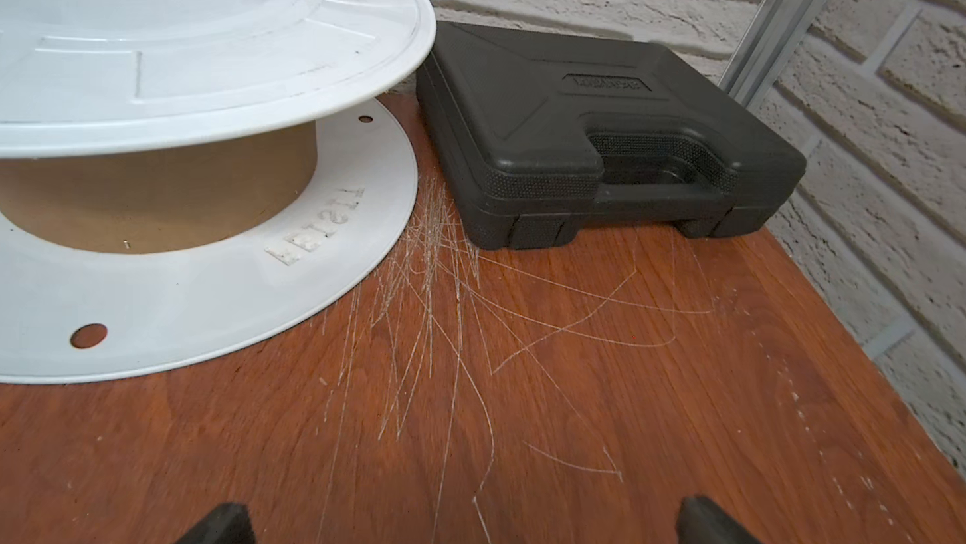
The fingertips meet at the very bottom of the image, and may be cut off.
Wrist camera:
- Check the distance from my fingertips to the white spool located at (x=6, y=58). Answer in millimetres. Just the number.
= 189
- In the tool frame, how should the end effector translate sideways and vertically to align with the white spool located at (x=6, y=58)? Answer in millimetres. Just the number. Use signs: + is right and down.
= [-146, -82]
